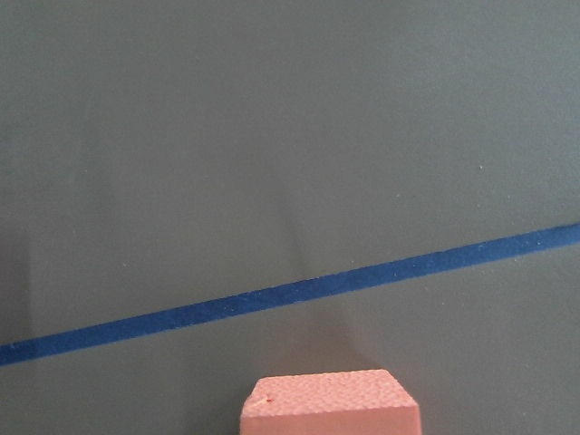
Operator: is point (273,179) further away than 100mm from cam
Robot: Yes.
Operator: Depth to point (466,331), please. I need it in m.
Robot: 0.193m.
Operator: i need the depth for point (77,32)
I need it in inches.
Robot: 8.8in.
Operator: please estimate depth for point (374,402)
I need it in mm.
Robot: 142mm.
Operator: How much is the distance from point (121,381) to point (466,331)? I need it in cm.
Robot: 16.0cm.
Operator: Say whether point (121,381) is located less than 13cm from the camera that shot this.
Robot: No.
